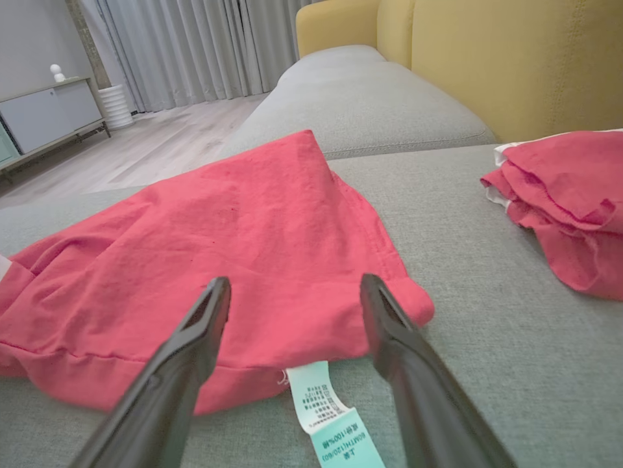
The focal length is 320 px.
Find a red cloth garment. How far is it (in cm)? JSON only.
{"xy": [603, 189], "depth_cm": 20.2}
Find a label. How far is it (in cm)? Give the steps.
Location: (331, 423)
Opposite edges: (306, 432), (355, 408)
Span in pixels = sqrt((355 - 306)**2 + (432 - 408)**2) = 55 px
True span ~ 2.4 cm
Depth = focal length * true span / span in pixels = 320 * 2.4 / 55 = 14.0 cm
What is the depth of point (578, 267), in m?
0.19
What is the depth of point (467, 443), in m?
0.06
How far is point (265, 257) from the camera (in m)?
0.22
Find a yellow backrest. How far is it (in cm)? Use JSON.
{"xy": [562, 65], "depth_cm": 45.1}
